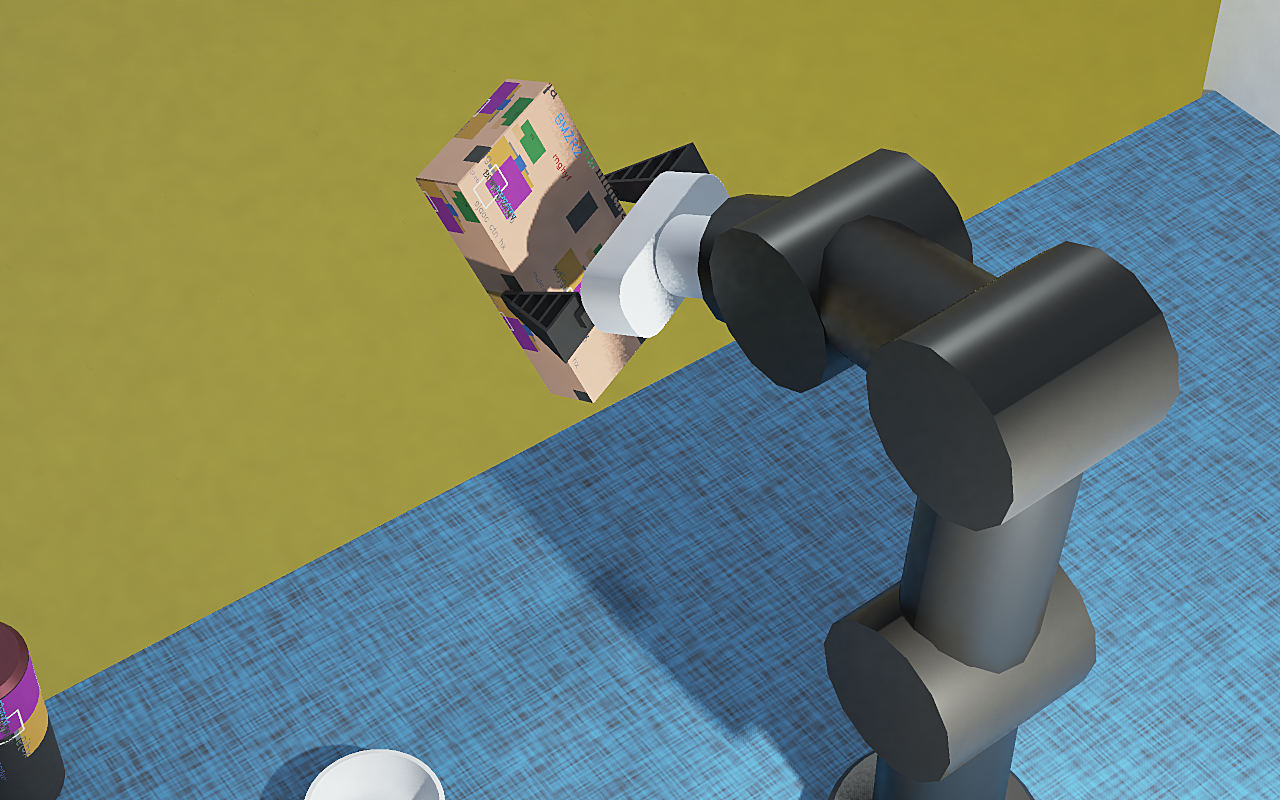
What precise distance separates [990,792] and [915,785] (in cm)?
4.2

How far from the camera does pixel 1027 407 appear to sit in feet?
3.345

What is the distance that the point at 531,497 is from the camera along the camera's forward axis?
61.98 inches

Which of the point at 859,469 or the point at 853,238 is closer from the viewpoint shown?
the point at 853,238

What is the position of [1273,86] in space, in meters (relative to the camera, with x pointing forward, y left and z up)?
(1.816, -0.488, 0.242)

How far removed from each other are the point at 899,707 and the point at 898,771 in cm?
5.1

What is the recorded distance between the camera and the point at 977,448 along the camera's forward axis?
1.033 m

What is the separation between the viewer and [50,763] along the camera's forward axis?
1.384m

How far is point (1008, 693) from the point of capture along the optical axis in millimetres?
1193

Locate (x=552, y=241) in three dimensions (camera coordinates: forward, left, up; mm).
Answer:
(1383, 51, 93)

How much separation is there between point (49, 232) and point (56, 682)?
68.6 centimetres

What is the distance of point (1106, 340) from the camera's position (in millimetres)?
1041

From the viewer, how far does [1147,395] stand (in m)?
1.058

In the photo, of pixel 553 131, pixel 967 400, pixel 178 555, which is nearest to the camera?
pixel 967 400

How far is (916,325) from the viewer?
1070 mm

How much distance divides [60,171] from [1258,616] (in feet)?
6.017

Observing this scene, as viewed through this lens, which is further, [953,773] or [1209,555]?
[1209,555]
